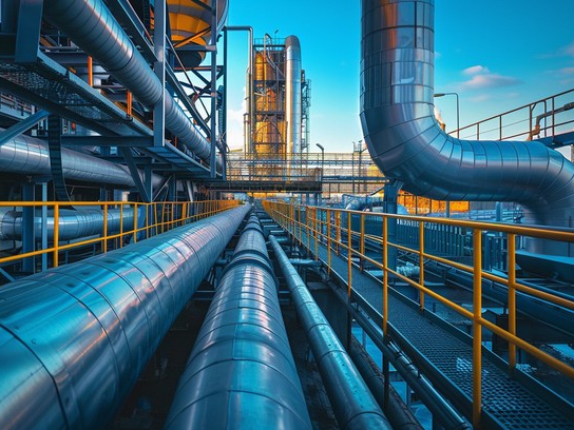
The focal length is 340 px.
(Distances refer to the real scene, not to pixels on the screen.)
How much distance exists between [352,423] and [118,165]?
10.6m

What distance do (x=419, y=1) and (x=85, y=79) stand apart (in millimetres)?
7238

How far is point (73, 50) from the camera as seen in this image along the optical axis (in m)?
5.06

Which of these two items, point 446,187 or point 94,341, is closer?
point 94,341

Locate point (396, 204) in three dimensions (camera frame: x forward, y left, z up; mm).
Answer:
(8631, -2661, 248)

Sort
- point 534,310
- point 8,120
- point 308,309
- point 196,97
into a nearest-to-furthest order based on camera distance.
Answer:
point 308,309 < point 534,310 < point 8,120 < point 196,97

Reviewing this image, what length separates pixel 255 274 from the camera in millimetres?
3874

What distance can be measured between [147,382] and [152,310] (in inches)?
148

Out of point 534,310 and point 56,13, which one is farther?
point 534,310

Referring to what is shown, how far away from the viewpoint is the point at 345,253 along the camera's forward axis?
25.4 ft

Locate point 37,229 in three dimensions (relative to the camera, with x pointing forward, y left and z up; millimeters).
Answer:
(6894, 5511, -315)

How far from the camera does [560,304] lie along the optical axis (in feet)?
5.02

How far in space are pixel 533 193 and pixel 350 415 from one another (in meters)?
8.04

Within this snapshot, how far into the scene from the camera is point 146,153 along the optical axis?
9.23 metres

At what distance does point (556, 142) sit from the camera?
9801 millimetres

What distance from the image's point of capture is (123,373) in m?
1.87

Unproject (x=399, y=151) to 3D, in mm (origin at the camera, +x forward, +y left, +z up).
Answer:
(7419, -2353, 1360)

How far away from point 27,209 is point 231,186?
651 inches

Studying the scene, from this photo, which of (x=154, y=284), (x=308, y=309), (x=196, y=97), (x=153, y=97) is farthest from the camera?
(x=196, y=97)

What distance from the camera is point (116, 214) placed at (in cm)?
936

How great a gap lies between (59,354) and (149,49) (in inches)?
230

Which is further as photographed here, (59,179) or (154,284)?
(59,179)

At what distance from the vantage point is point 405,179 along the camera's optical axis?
8042 mm
